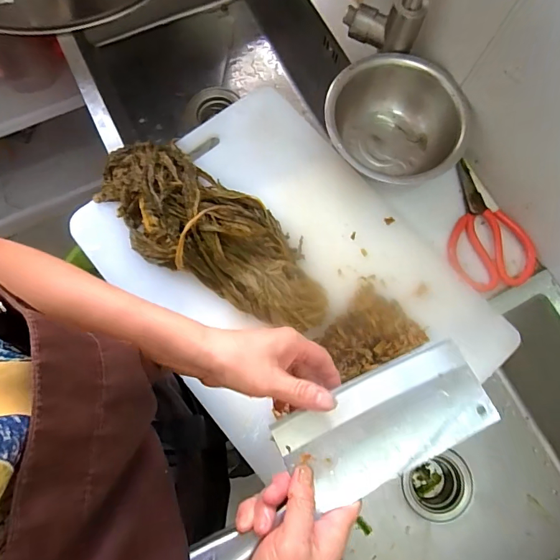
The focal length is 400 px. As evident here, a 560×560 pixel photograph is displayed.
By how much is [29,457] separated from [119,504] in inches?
3.52

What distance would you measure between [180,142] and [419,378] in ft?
1.360

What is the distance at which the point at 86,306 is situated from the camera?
30.6cm

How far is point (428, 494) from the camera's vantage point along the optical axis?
639 mm

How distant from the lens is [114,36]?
2.570 ft

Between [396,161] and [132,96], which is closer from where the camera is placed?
[396,161]

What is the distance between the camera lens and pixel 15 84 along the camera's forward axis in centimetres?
97.3

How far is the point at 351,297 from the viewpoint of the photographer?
0.482 meters

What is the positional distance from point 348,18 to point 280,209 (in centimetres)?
25.4

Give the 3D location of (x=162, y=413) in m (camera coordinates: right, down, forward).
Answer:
(-0.113, 0.128, 0.385)

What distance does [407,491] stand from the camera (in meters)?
0.611

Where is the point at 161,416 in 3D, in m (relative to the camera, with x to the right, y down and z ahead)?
(-0.113, 0.130, 0.383)

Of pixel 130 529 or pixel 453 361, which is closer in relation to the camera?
pixel 130 529

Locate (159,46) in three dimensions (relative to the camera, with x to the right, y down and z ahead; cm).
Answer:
(-24.7, -47.8, 82.5)

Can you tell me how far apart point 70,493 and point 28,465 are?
0.031 m

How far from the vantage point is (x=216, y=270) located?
1.555 ft

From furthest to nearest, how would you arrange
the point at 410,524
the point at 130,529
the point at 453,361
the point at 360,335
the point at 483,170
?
1. the point at 410,524
2. the point at 483,170
3. the point at 360,335
4. the point at 453,361
5. the point at 130,529

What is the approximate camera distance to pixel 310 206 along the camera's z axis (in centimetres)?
52.1

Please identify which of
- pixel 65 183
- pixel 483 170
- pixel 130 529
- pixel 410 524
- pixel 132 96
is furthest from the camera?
pixel 65 183

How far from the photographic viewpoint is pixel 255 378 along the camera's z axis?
315mm

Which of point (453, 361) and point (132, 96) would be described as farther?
point (132, 96)

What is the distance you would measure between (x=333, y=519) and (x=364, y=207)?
1.157 feet

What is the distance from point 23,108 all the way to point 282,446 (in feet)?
3.458
